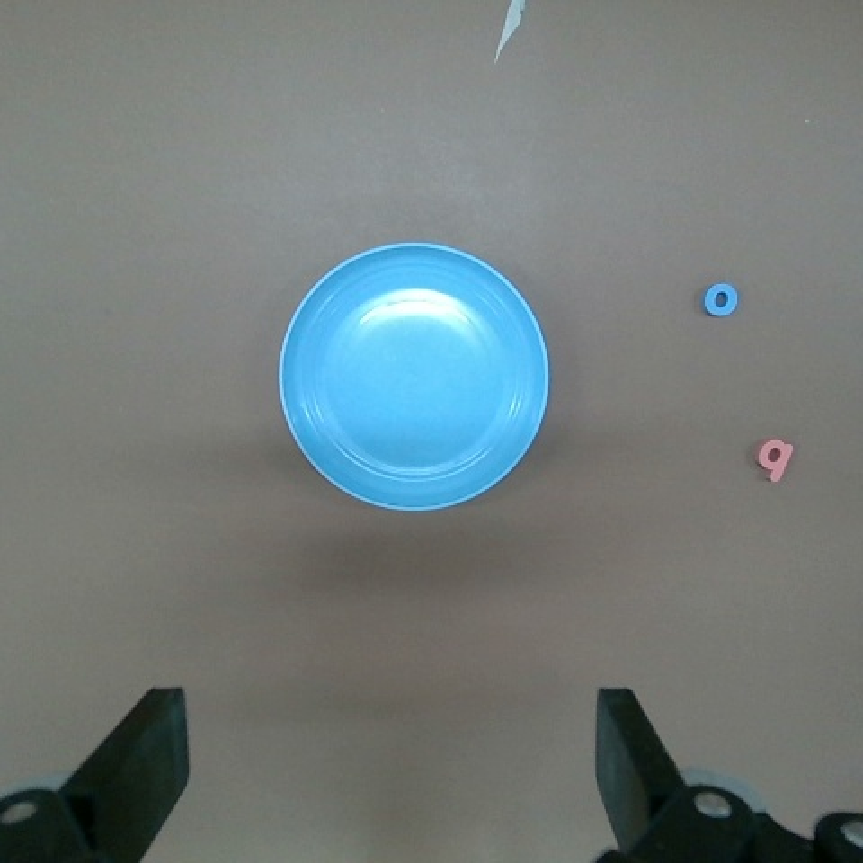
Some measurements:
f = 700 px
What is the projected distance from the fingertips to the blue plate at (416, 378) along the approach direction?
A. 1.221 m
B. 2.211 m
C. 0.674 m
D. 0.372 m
D
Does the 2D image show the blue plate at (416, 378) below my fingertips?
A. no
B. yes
A
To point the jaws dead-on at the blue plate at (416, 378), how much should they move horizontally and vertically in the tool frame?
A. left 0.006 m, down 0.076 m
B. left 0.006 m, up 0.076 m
B
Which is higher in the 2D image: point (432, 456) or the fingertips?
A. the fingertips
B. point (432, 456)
B
